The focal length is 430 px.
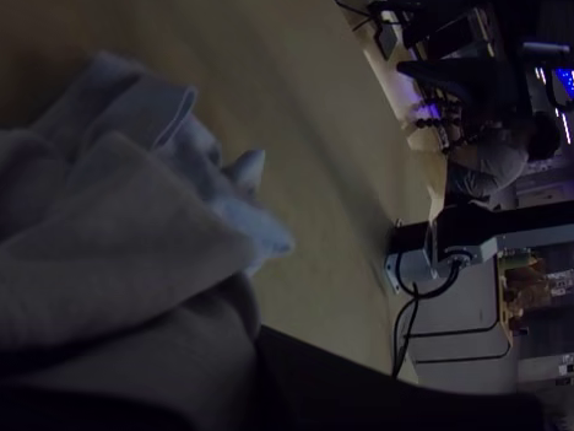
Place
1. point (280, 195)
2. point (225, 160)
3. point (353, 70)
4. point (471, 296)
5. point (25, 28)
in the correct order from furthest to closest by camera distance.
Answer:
1. point (471, 296)
2. point (353, 70)
3. point (280, 195)
4. point (225, 160)
5. point (25, 28)

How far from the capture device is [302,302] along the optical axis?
0.40m

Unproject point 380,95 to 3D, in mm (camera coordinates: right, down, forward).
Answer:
(171, -214, 727)

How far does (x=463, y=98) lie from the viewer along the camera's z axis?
30.0 centimetres

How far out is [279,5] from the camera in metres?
0.50

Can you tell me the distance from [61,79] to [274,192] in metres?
0.22

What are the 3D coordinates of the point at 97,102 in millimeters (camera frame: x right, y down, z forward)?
(-102, -63, 209)

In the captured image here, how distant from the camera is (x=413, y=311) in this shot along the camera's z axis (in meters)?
0.61

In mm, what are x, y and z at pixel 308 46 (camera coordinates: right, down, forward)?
(33, -226, 536)

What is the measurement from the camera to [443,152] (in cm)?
152.9

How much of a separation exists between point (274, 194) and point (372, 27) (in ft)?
3.40

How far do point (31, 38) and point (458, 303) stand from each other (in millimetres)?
2742

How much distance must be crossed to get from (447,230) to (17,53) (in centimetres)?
52.0

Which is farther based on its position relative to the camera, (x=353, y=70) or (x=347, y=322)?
(x=353, y=70)

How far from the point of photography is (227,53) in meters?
0.39

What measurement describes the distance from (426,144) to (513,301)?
186.2 centimetres

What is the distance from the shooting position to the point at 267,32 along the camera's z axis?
459 millimetres

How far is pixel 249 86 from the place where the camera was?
402 mm

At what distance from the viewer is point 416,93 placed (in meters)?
1.45

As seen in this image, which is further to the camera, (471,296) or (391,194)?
(471,296)

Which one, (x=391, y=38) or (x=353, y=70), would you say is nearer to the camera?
(x=353, y=70)

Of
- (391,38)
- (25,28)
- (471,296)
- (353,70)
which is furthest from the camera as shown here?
(471,296)

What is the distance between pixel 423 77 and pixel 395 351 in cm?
39.5
